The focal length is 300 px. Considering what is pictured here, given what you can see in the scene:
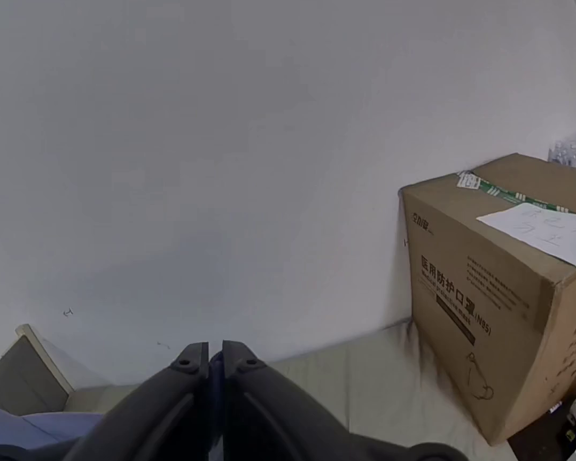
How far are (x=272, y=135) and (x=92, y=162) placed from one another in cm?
54.4

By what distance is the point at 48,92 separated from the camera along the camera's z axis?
65.2cm

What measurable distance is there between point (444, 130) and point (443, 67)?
197mm

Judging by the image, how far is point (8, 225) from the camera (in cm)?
76.2

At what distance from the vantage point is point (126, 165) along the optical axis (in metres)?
0.775

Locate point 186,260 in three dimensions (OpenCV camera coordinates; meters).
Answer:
(-0.311, 0.094, 0.901)

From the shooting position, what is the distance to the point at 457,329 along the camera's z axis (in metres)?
0.743

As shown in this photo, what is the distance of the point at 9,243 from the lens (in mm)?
783

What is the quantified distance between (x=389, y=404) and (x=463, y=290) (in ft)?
1.248

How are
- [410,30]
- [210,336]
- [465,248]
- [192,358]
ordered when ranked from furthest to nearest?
[210,336] > [410,30] > [465,248] > [192,358]

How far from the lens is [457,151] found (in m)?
0.898

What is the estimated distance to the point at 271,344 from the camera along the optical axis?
1.046 meters

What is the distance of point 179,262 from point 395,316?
2.614ft

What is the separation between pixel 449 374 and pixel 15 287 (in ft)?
5.180

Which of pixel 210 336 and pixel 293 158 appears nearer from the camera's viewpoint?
pixel 293 158

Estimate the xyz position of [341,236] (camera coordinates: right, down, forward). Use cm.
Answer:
(16.6, 1.9, 94.4)

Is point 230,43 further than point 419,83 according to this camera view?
No

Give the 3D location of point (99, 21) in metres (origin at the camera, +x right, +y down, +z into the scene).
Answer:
(-0.502, -0.612, 0.611)

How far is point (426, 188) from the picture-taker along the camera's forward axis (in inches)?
34.88

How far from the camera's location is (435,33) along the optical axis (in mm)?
758

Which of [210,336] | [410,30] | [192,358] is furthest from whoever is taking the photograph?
[210,336]

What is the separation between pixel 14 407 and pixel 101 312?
0.541 meters

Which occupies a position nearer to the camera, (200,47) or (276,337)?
(200,47)
